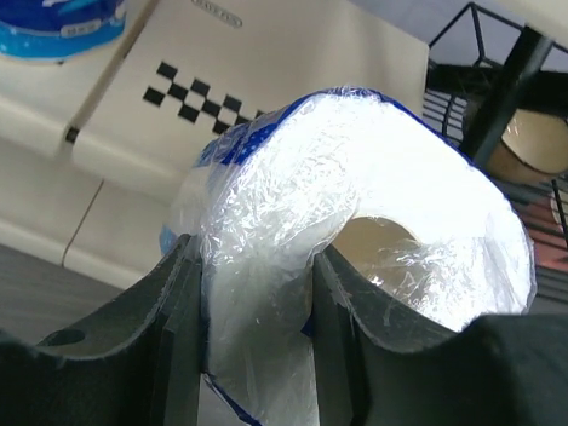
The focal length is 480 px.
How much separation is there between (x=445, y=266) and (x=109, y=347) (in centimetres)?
12.0

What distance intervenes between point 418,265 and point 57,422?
0.422ft

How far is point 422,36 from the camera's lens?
0.636 m

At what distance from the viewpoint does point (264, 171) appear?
0.136 meters

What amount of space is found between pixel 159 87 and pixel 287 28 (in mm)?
129

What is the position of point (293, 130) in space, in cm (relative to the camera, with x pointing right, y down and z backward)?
(0.3, -2.5, -14.0)

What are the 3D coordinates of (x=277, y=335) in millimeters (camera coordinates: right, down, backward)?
(-2, 35, -138)

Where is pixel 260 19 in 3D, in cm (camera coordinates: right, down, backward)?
(-1.8, -15.2, -36.8)

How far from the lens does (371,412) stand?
6.7 centimetres

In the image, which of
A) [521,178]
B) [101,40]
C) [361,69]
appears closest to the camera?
[101,40]

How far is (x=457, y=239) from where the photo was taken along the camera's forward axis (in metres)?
0.160

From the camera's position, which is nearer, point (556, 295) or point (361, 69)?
point (361, 69)

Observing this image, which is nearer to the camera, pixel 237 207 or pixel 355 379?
pixel 355 379

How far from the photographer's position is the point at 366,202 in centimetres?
14.7

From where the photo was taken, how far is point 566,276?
742 millimetres

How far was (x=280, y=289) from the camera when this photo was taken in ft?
0.450

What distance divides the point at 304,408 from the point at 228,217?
6.1 cm

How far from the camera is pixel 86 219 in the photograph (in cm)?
45.5

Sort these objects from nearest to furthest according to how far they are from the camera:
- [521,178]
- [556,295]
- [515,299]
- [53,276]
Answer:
[515,299]
[53,276]
[521,178]
[556,295]

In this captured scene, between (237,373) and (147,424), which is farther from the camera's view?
(237,373)

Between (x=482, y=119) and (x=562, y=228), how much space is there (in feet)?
1.222

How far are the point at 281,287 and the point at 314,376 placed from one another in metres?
0.029

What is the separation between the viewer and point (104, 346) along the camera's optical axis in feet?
0.222
